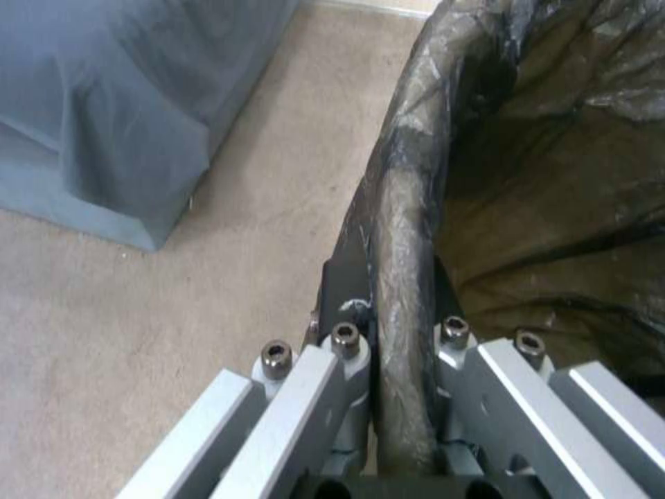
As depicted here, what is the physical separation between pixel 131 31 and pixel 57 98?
9.8 centimetres

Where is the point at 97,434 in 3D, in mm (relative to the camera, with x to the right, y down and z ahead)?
(-314, 178, 453)

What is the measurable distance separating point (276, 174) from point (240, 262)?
0.546ft

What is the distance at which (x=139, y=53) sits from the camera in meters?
0.405

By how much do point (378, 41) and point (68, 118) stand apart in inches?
29.80

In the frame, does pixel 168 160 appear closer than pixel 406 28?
Yes

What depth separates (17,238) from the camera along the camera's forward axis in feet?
2.005

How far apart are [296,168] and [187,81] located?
248 mm

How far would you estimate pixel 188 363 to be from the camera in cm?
50.1

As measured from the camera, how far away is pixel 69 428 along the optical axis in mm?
457

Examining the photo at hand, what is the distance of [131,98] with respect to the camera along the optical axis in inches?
15.59

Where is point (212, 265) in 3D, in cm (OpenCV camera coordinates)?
(-20.5, 1.1, 58.2)

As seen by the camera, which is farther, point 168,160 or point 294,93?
point 294,93

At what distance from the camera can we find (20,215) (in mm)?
636

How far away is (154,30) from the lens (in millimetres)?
423

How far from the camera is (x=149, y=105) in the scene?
413 millimetres

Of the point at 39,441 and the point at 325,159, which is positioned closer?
the point at 39,441

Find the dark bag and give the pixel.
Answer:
[548, 172]
